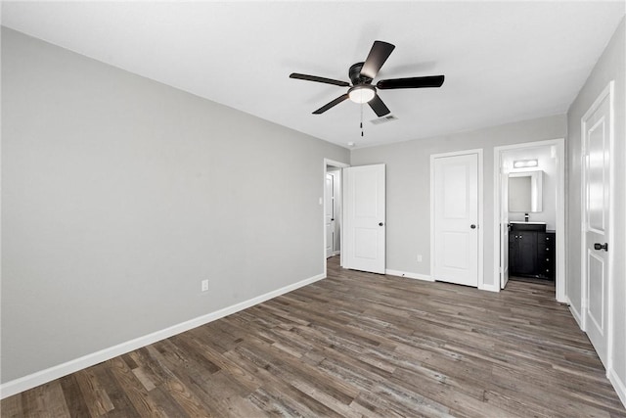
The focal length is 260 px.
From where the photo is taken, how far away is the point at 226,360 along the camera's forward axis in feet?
7.26

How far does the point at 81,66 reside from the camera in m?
2.15

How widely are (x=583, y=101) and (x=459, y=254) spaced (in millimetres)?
2500

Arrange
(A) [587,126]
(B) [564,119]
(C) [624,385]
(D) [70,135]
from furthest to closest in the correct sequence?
(B) [564,119] → (A) [587,126] → (D) [70,135] → (C) [624,385]

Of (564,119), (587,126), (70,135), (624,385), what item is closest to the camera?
(624,385)

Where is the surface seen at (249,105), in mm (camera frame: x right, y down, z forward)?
(-774, -1272, 3209)

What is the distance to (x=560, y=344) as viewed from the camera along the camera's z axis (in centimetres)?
244

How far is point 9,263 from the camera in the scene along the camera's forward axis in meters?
1.82

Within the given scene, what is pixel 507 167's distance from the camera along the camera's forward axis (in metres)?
5.45

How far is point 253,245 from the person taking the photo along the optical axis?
353 centimetres

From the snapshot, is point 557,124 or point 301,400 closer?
point 301,400

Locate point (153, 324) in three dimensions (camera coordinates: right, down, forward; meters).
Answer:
(-1.55, 1.12, 2.54)

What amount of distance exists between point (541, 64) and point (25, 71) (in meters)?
4.13

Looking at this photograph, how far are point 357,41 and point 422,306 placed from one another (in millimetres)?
3092

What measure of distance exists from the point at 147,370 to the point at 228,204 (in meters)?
1.79

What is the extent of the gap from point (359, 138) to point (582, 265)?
3.35 meters

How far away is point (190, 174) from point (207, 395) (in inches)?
80.7

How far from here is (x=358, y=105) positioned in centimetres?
322

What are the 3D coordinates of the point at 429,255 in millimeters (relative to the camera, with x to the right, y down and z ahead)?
(2051, 807, 4590)

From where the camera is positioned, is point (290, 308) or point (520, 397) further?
point (290, 308)

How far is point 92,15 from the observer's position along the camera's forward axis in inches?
68.3

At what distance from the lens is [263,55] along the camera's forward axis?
85.7 inches
